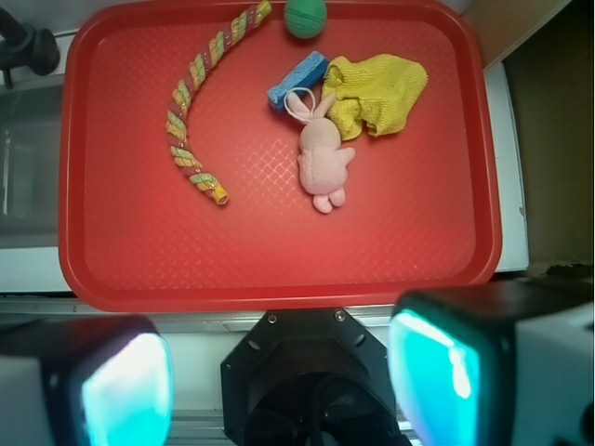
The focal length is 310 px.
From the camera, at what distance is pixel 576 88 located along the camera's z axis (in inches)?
8.70

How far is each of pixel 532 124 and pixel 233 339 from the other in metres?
0.35

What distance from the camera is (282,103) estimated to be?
265mm

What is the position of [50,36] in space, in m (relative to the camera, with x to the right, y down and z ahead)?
(-0.234, -0.193, 0.279)

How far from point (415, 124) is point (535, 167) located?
4.98 inches

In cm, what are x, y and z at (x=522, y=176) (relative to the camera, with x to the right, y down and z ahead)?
(24.6, -5.3, 29.7)

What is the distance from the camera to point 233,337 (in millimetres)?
277

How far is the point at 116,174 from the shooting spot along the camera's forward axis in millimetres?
281

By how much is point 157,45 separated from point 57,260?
0.750 ft

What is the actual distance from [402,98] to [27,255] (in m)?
0.38

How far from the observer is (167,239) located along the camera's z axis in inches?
11.02

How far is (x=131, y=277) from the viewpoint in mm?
277

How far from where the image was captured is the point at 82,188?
0.28 meters

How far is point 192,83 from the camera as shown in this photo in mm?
272

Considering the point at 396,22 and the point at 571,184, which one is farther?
the point at 396,22

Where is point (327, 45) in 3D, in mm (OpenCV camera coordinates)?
(44, -177, 291)

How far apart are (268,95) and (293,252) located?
0.14 m

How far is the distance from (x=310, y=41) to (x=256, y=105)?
85 millimetres

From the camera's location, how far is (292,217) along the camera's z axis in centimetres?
28.2
